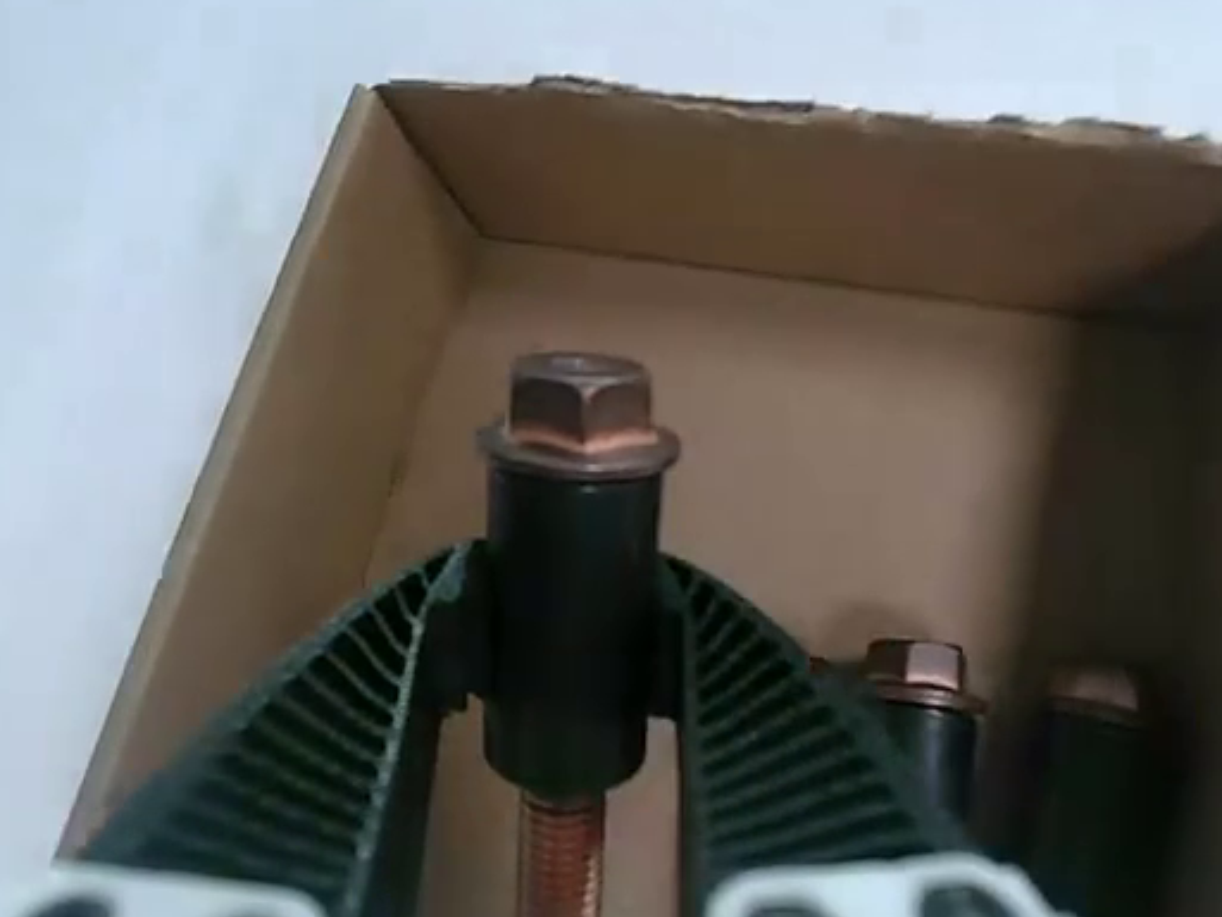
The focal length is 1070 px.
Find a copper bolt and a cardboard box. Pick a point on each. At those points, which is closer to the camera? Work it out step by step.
Copper bolt: at (558, 832), depth ≈ 13.4 cm
Cardboard box: at (996, 379), depth ≈ 19.8 cm
Depths: 13.4 < 19.8
Answer: copper bolt
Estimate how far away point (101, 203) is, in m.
0.273
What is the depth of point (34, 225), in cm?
27.5
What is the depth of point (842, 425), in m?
0.203
